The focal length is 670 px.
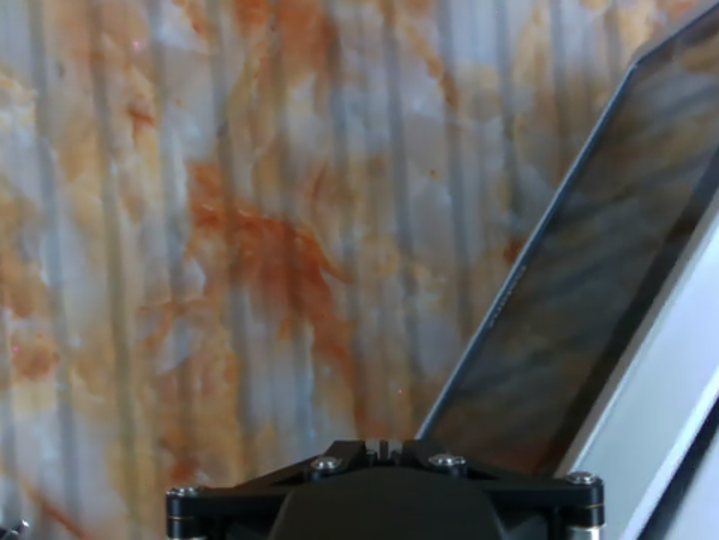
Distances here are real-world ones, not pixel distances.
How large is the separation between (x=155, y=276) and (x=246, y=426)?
12.1 cm

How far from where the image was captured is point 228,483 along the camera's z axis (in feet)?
1.554

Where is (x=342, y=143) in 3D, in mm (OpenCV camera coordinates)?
(-12, -89, 476)

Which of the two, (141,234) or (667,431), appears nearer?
(667,431)

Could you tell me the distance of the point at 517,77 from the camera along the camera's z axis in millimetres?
478

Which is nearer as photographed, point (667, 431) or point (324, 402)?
point (667, 431)

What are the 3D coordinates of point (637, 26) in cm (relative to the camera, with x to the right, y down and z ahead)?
(19.8, -17.4, 48.0)

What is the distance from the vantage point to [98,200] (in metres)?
0.473

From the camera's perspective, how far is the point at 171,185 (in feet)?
1.555

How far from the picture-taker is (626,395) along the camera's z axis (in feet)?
0.696

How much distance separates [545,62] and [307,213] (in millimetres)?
200

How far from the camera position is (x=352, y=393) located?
0.476 meters

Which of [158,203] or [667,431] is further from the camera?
[158,203]

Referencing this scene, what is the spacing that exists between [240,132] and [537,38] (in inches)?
8.64

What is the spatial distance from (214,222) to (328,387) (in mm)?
139

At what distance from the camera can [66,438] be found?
0.471 meters

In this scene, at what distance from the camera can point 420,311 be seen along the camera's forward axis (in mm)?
477

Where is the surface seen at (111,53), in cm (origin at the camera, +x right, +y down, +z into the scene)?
(-16.9, -14.8, 47.4)

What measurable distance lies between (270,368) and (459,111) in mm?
224

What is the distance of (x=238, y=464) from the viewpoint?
47.4 cm

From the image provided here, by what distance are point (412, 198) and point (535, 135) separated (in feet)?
0.323
